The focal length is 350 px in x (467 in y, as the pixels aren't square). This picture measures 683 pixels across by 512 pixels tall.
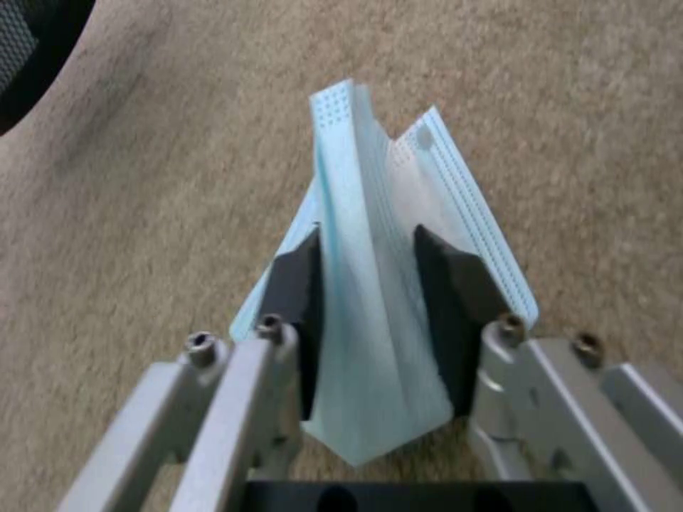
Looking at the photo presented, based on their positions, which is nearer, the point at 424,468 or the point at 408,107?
the point at 424,468

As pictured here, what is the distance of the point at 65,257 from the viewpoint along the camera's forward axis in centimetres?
25.1

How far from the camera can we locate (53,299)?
238 mm

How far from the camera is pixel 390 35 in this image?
0.592ft

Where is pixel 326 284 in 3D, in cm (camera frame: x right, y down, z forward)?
(-0.5, 0.8, 11.5)

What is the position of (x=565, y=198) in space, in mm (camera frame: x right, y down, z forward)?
(76, -14, 116)

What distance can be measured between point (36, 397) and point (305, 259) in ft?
0.691

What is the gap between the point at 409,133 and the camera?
0.149 meters

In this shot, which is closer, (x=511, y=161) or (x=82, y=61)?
(x=511, y=161)

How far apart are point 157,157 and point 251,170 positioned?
94 millimetres

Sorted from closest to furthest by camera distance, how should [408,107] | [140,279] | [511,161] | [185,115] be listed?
[511,161], [408,107], [140,279], [185,115]

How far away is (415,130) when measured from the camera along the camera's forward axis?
0.488ft

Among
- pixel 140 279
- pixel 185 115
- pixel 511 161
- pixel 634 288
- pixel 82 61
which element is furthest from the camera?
pixel 82 61

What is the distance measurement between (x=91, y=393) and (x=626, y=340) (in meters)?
0.237

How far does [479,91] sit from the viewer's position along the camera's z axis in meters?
0.145

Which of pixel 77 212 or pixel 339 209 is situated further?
pixel 77 212

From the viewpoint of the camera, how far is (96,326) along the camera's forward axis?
203 millimetres

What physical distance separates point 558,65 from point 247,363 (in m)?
0.142

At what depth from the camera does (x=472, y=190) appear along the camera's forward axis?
0.131 metres

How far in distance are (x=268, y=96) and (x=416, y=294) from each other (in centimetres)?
14.2

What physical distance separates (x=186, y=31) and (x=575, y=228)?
0.305 metres

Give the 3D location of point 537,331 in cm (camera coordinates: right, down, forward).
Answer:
(6.1, 1.9, 10.7)

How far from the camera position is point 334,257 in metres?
0.118
